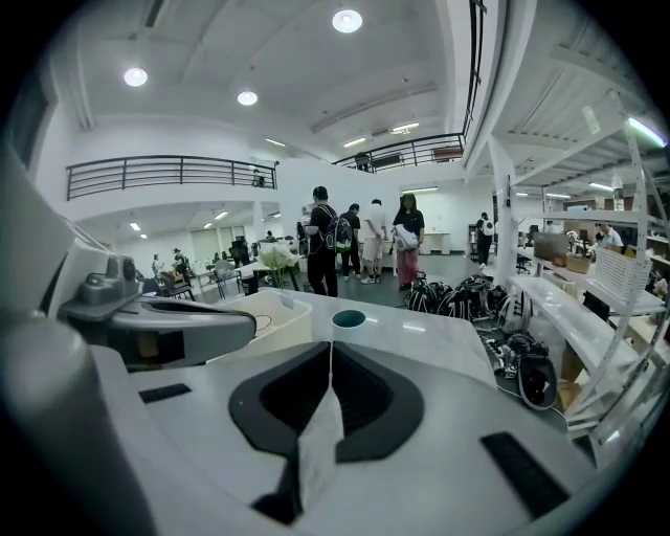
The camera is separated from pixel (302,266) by 4364mm.
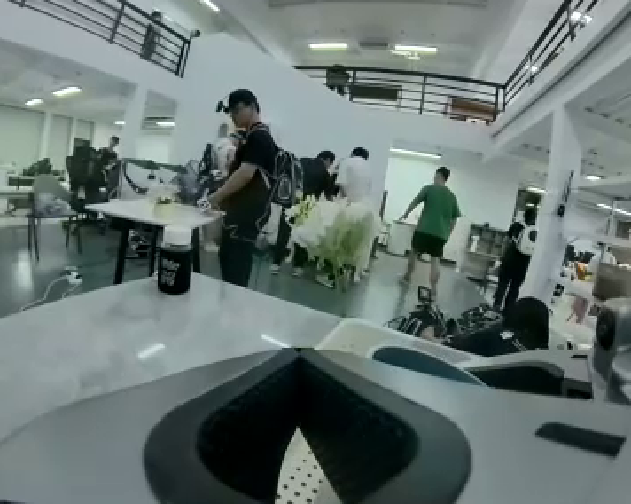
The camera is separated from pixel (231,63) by 3644mm.
